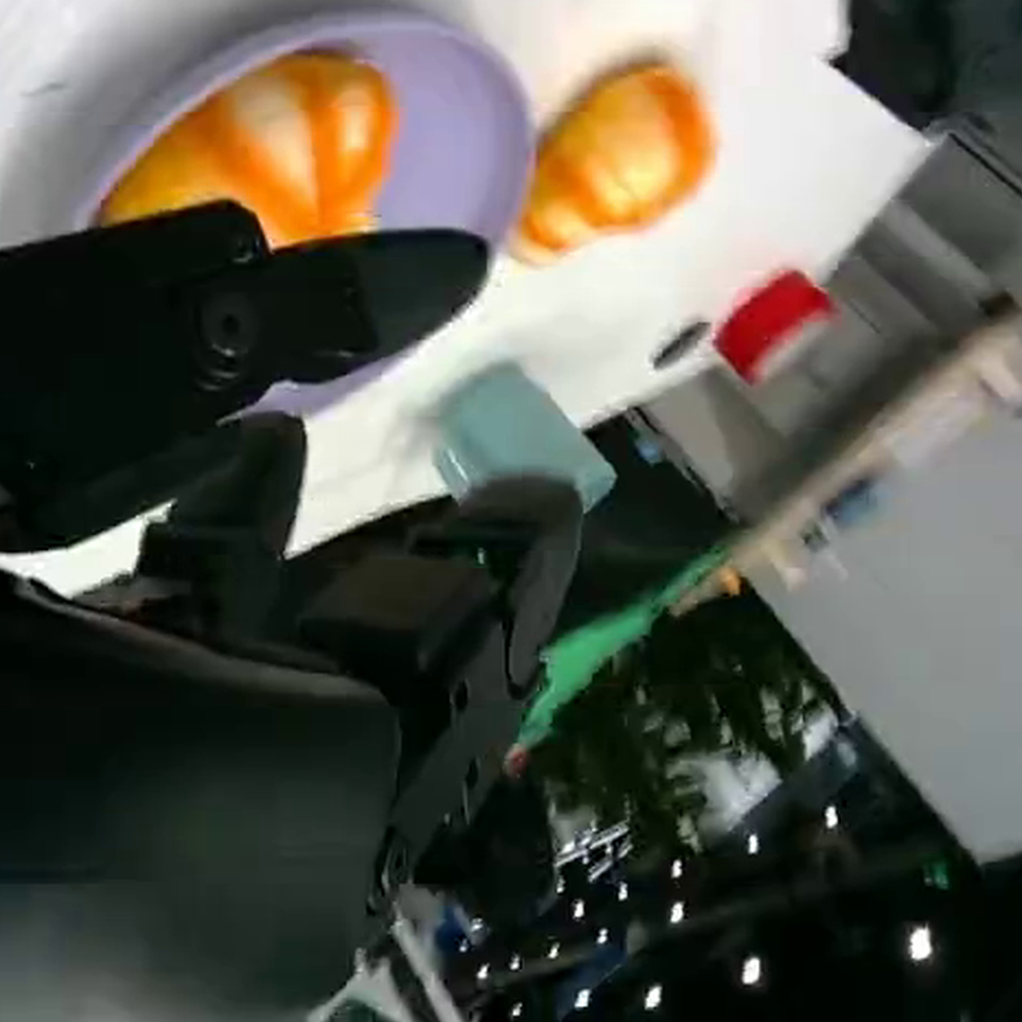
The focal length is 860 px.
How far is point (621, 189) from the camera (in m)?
0.360
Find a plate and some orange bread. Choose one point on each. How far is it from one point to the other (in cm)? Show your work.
Plate: at (472, 126), depth ~ 31.2 cm
Orange bread: at (615, 152), depth ~ 35.0 cm
Offset in the image plane ~ 6.1 cm
Depth offset = 35.0 - 31.2 = 3.8 cm
Distance = sqrt(offset in the image plane**2 + depth offset**2) = sqrt(6.1**2 + 3.8**2) = 7.2 cm
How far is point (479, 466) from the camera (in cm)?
51.9
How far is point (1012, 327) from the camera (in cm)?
187.4
